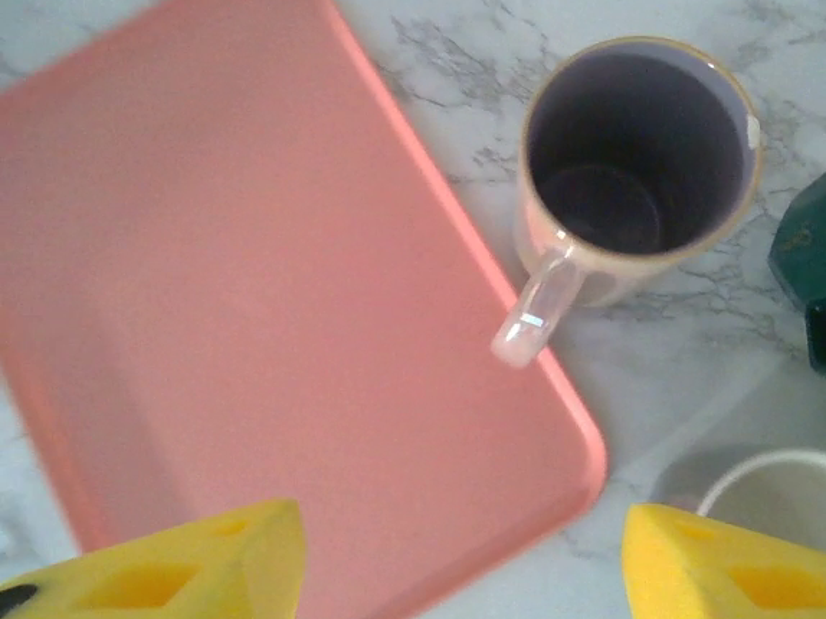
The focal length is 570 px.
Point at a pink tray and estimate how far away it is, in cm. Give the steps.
Location: (243, 278)
Edge pixels: (74, 51), (417, 613)
Apparent size = sqrt((417 - 74)^2 + (613 - 51)^2) = 658 px
Real size ≈ 38.3 cm
Distance = focal length * real size / apparent size = 570 * 38.3 / 658 = 33.2 cm
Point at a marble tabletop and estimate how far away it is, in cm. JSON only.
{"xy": [691, 6], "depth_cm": 33.2}
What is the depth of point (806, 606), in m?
0.068
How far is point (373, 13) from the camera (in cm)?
34.5
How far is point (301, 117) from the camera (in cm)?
33.5
